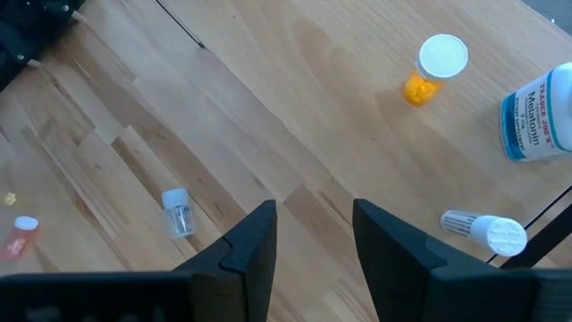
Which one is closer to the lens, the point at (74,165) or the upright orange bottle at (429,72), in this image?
the upright orange bottle at (429,72)
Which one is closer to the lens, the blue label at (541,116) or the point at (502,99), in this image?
the blue label at (541,116)
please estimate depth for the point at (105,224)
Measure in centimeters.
42 centimeters
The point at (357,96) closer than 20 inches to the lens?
yep
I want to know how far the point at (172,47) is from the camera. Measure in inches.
17 inches
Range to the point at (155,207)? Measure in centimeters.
41 centimeters
